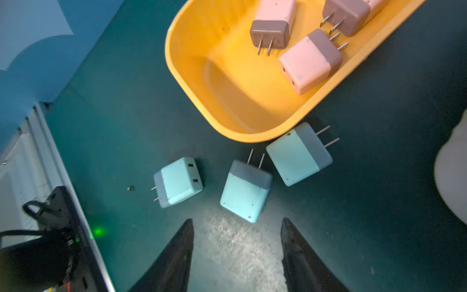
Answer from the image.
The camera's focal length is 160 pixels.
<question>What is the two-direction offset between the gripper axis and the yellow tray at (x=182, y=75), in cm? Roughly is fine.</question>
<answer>6 centimetres to the left, 7 centimetres up.</answer>
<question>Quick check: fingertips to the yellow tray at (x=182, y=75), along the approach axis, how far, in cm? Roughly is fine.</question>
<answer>11 centimetres.</answer>
